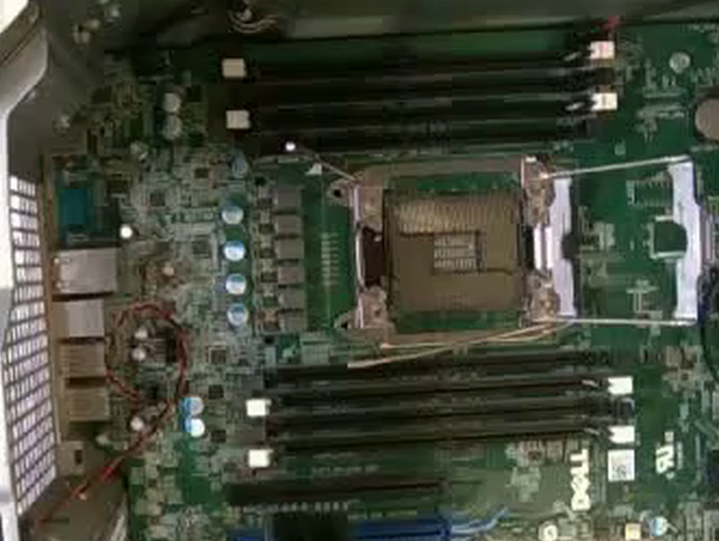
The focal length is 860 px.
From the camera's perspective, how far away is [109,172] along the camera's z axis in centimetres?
34.9

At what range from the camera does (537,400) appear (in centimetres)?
37.2

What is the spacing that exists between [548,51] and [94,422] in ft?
0.797

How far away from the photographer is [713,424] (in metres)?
0.387

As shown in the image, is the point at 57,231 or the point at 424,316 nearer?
the point at 57,231

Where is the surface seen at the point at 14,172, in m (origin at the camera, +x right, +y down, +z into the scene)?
(-0.103, -0.029, 0.246)

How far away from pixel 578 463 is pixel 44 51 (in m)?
0.278

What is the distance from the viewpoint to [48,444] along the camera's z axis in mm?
286

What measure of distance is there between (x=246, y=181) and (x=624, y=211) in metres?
0.161

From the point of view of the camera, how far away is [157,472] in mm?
352

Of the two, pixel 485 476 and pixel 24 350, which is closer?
pixel 24 350

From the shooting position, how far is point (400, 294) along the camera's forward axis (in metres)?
0.365

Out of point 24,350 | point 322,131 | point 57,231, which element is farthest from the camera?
point 322,131

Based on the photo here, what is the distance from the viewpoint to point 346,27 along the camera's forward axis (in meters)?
0.359

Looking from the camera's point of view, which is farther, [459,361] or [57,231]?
[459,361]

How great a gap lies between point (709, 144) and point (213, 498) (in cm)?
25.8

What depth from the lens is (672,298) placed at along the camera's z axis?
15.12 inches

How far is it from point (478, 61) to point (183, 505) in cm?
22.3

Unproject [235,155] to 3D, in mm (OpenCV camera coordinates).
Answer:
(-52, -48, 355)

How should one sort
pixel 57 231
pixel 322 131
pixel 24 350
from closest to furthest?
1. pixel 24 350
2. pixel 57 231
3. pixel 322 131

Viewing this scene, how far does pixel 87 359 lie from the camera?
0.333 meters

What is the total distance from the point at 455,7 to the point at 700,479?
0.740 ft

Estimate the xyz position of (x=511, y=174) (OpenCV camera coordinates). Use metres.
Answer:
(0.062, -0.040, 0.371)
